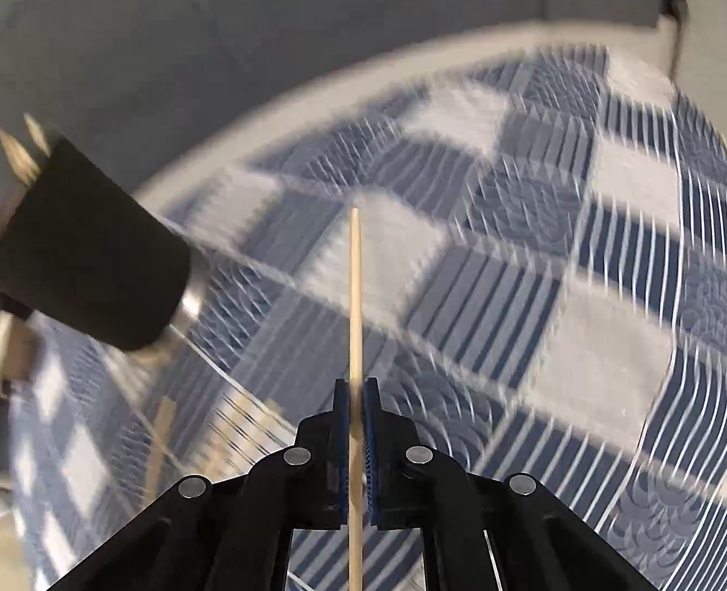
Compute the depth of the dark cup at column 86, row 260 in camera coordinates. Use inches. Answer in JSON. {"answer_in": 5.8}
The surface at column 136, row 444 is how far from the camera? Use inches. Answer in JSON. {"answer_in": 7.9}
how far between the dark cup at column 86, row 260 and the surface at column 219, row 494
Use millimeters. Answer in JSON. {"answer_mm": 166}
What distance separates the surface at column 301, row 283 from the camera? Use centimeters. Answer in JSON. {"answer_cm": 21.6}
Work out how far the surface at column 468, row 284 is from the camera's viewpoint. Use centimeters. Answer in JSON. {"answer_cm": 18.1}
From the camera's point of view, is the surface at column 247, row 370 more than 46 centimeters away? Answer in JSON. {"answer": false}
